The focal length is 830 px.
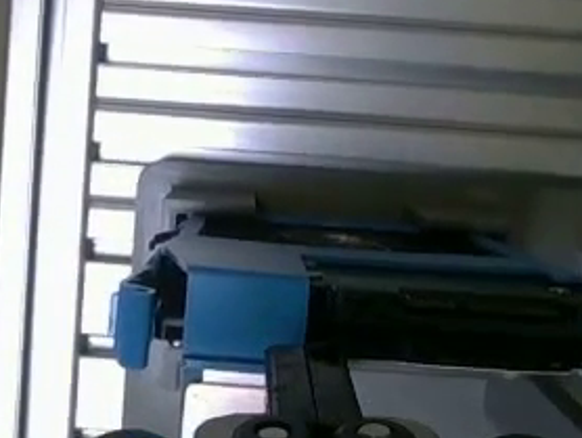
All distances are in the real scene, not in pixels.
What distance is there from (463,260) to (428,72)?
5.04 inches

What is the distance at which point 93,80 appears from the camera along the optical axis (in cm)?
33.2

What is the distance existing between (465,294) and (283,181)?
15.3 centimetres

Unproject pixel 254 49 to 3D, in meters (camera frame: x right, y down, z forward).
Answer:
(-0.015, -0.069, 0.333)

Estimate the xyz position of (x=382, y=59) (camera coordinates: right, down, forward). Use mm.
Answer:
(37, -65, 335)

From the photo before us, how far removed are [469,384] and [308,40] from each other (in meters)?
0.15

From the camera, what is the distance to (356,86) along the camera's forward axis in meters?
0.34

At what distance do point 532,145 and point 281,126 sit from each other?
10.3 centimetres

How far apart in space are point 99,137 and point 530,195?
177 mm

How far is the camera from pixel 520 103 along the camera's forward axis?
34.1 centimetres

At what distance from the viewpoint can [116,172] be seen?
0.34m

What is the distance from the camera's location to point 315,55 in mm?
334

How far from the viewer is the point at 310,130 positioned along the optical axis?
0.34 metres

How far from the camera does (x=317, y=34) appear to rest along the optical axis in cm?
33.3

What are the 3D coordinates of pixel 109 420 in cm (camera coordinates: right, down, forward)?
(-7.5, 8.2, 34.8)

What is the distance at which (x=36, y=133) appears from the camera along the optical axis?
0.33m

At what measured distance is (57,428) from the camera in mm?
349
